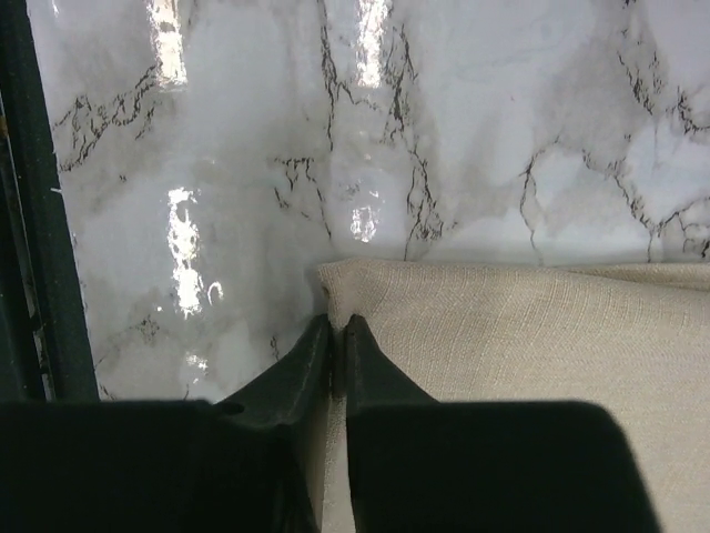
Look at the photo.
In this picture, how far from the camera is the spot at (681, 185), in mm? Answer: It's about 159 mm away.
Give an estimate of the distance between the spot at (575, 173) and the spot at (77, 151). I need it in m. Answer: ~0.159 m
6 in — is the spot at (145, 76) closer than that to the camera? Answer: yes
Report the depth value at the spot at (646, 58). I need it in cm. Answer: Roughly 14.1 cm from the viewpoint.
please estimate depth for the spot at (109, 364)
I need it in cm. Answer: Looks like 14.7 cm.
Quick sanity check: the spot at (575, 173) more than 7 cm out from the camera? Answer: yes
